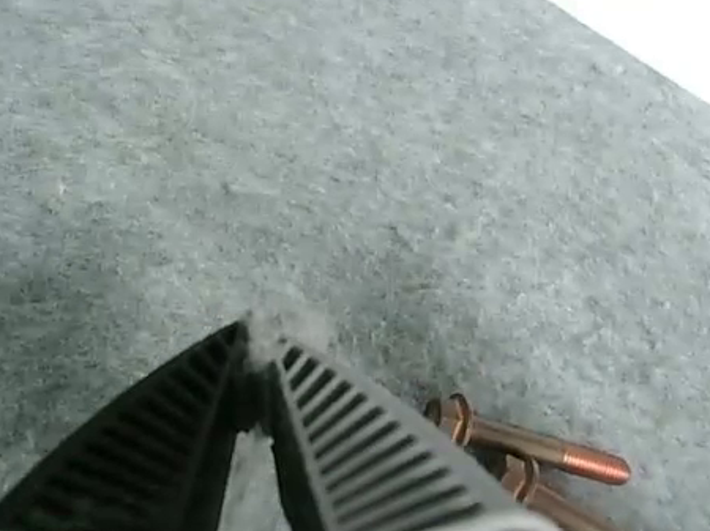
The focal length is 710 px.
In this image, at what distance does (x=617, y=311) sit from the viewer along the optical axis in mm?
300

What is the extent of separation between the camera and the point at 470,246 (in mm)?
291

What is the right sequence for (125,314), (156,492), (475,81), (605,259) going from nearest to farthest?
(156,492) → (125,314) → (605,259) → (475,81)

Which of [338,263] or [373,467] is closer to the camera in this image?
[373,467]

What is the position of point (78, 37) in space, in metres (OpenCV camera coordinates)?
(-0.114, -0.094, 0.281)

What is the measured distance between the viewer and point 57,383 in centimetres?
20.0

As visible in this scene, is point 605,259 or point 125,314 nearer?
point 125,314

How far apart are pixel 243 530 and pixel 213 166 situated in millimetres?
133

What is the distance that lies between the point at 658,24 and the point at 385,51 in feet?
0.59

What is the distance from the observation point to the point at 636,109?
39.8 cm

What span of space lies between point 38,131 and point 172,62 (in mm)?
70

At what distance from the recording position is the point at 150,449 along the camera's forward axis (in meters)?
0.10

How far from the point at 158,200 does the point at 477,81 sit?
0.19 meters

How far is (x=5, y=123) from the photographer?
9.60 inches

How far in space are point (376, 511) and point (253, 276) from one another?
16.4 cm

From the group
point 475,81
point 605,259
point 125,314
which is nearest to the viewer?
point 125,314

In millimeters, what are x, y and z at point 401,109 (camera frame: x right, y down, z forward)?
(21, -72, 327)

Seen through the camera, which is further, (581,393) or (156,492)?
(581,393)

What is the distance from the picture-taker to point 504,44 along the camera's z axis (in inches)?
15.37

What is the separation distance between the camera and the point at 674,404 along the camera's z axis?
0.924 feet

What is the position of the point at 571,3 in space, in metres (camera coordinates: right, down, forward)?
(0.132, -0.161, 0.440)

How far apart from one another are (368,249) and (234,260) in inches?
2.11

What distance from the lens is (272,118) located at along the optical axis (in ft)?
0.96
